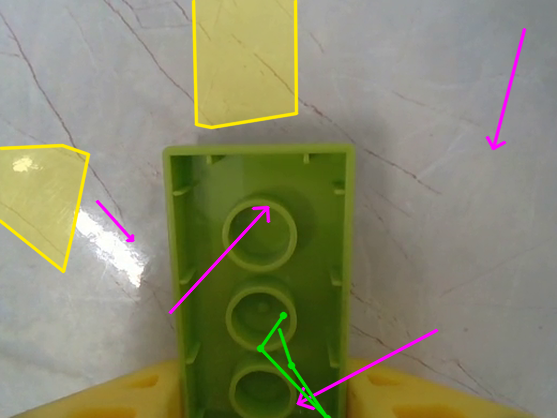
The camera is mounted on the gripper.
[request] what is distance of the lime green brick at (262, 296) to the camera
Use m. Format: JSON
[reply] {"value_m": 0.081}
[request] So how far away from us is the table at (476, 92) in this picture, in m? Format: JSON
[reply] {"value_m": 0.080}
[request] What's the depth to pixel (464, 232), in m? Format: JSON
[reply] {"value_m": 0.085}
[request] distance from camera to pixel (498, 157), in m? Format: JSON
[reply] {"value_m": 0.082}
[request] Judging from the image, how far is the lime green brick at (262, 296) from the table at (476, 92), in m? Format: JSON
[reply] {"value_m": 0.055}
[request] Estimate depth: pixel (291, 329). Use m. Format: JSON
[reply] {"value_m": 0.078}
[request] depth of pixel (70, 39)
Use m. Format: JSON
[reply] {"value_m": 0.079}
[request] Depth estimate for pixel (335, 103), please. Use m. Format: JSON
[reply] {"value_m": 0.081}
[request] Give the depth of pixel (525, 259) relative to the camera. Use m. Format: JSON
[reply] {"value_m": 0.086}
